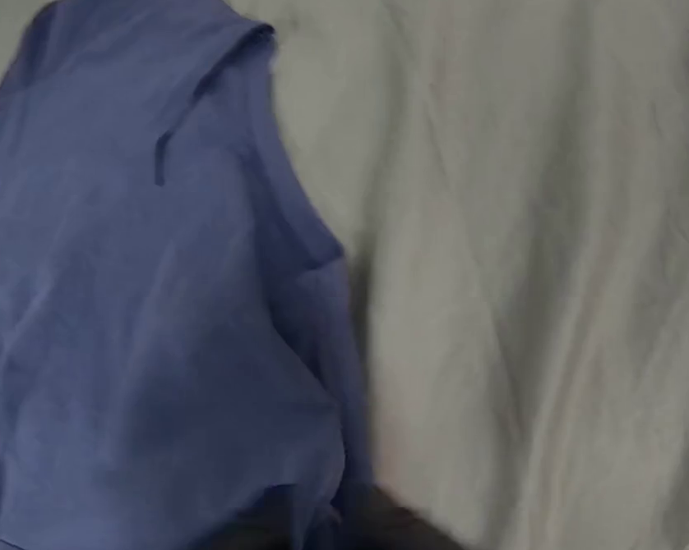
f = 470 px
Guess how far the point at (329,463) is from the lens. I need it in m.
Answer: The camera is 0.154 m from the point at (329,463).
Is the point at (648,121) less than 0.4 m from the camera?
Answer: yep
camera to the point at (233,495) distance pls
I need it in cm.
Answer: About 15.2 cm from the camera.
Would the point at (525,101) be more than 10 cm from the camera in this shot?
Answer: yep
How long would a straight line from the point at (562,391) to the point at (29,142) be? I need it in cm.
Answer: Straight line: 38.3 cm.
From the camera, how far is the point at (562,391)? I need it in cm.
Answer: 15.2 cm.
